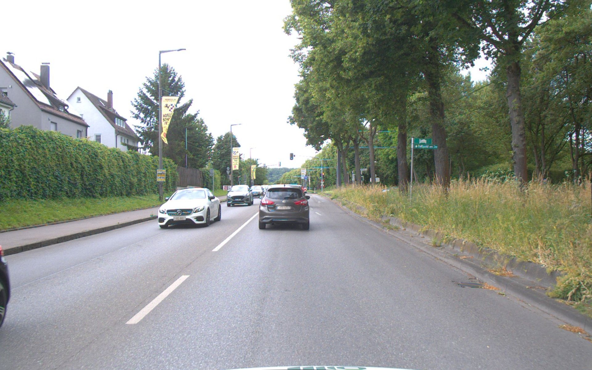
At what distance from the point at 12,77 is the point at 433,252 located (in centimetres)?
4650

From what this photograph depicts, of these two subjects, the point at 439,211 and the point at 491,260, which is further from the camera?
the point at 439,211

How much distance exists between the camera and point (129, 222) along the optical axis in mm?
20923

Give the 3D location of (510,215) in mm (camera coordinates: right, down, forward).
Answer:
(4043, 612, 9606)

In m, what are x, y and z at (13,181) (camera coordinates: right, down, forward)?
(-11.61, -0.03, 20.14)

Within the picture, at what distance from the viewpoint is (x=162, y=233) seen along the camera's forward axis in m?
16.8

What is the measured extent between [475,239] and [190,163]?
51.8m

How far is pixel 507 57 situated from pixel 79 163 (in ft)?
72.0

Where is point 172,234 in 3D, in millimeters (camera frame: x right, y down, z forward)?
(-4203, 1648, 16262)

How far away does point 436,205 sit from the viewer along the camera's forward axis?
1350 centimetres

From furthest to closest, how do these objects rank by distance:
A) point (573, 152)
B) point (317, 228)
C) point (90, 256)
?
point (573, 152) → point (317, 228) → point (90, 256)

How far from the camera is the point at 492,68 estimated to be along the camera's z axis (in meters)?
15.0

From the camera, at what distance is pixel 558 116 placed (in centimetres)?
3340

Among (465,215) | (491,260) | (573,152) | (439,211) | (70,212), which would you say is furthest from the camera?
(573,152)

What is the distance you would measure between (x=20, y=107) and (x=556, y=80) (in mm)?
44156

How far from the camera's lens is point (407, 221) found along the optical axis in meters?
15.9

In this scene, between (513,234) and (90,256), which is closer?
(513,234)

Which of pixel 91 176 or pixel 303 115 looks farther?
pixel 303 115

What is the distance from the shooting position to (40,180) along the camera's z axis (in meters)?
22.5

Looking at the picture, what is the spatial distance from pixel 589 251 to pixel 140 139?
59133 mm

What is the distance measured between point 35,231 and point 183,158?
43.1 m

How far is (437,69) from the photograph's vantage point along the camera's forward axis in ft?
60.3

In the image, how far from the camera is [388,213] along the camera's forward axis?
1938cm
